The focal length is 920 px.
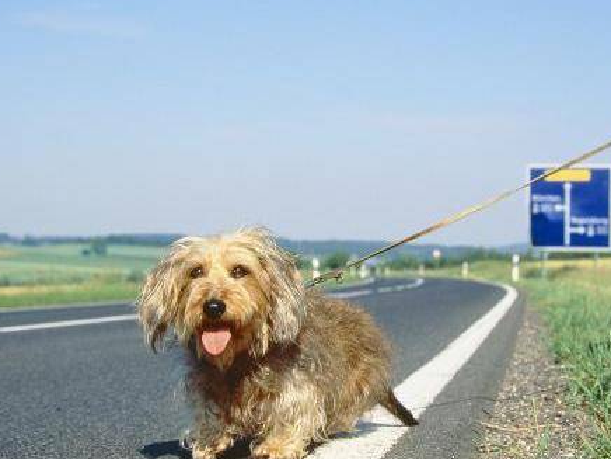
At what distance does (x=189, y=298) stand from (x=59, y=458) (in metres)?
1.11

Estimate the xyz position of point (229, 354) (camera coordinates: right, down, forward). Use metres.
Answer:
(-0.31, 0.51, 3.77)

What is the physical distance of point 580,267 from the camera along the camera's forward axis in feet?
120

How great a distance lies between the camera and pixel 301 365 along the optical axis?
403 cm

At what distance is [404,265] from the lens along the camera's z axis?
2838 inches

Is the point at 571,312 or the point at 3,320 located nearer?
the point at 571,312

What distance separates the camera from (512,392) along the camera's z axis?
18.3 feet

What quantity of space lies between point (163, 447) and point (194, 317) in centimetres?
104

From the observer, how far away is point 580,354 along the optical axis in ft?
19.6

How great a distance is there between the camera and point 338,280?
4821mm

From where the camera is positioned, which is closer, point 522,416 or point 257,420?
point 257,420

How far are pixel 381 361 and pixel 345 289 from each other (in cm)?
2346

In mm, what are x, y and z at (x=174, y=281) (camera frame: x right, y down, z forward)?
(-539, 214, 3823)

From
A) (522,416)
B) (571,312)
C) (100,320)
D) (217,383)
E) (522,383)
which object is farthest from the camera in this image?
(100,320)

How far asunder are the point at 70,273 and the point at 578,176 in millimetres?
19475

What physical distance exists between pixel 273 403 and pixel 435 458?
72cm

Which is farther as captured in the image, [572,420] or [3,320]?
[3,320]

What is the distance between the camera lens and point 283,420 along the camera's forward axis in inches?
154

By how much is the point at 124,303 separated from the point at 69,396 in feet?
43.3

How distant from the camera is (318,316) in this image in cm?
439

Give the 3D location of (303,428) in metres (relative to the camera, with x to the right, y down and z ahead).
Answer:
(-0.01, 0.86, 3.96)

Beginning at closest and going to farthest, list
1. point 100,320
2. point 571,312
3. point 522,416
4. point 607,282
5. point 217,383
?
point 217,383, point 522,416, point 571,312, point 100,320, point 607,282

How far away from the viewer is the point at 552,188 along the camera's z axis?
83.6ft
